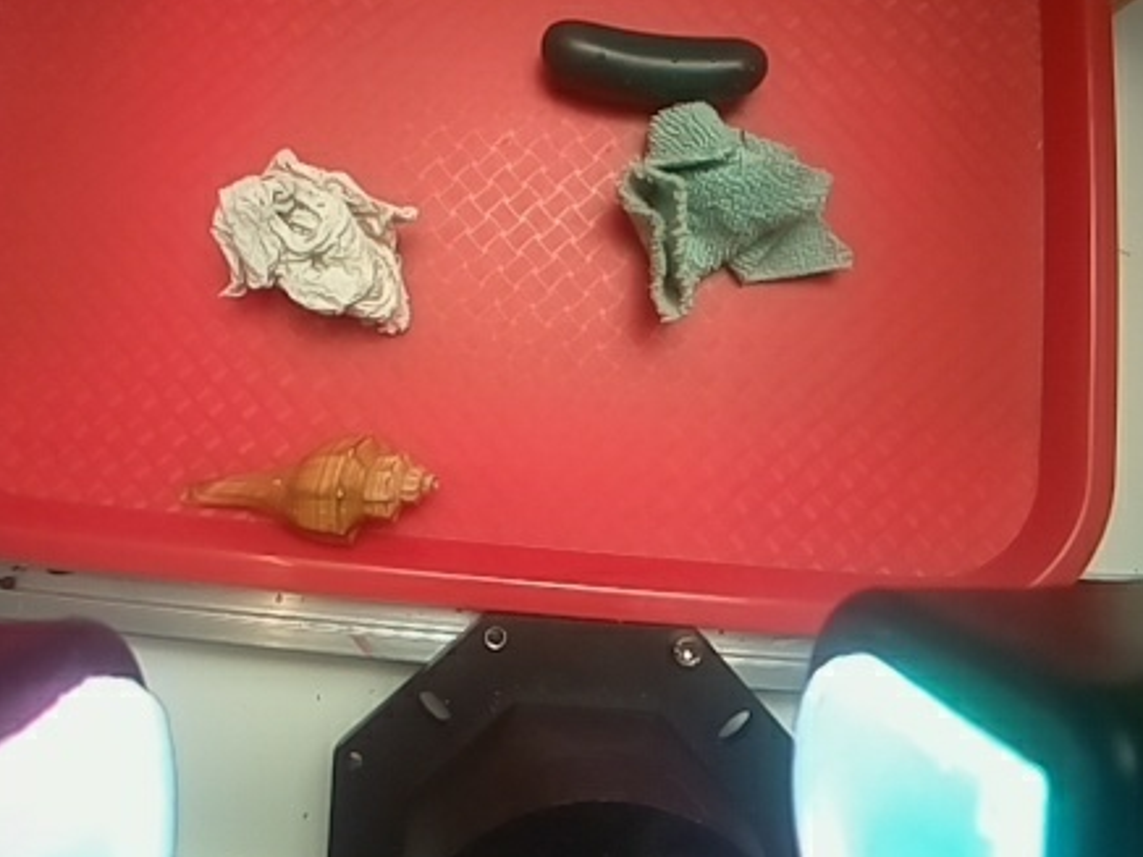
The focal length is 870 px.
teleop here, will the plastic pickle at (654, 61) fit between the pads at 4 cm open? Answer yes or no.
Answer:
Yes.
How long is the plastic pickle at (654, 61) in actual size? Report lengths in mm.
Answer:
In the real world, the longest dimension of the plastic pickle at (654, 61) is about 73 mm.
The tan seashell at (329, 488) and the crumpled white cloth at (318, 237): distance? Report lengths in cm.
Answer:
The tan seashell at (329, 488) and the crumpled white cloth at (318, 237) sit about 7.8 cm from each other.
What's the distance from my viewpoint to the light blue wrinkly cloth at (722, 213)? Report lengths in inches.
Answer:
The distance between the lens and the light blue wrinkly cloth at (722, 213) is 10.7 in.
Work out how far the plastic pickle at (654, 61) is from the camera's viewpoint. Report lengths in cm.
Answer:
The plastic pickle at (654, 61) is at a depth of 28.2 cm.
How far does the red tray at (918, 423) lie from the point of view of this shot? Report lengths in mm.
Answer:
The camera sees the red tray at (918, 423) at a depth of 286 mm.
